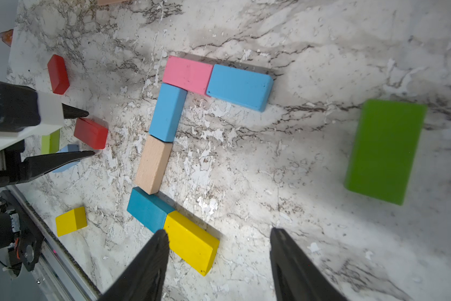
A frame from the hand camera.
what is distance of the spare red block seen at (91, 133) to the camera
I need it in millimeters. 265 mm
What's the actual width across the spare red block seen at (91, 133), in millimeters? 36 mm
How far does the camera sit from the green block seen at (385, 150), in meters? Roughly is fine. 0.12 m
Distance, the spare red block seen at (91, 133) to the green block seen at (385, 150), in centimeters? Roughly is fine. 33 cm
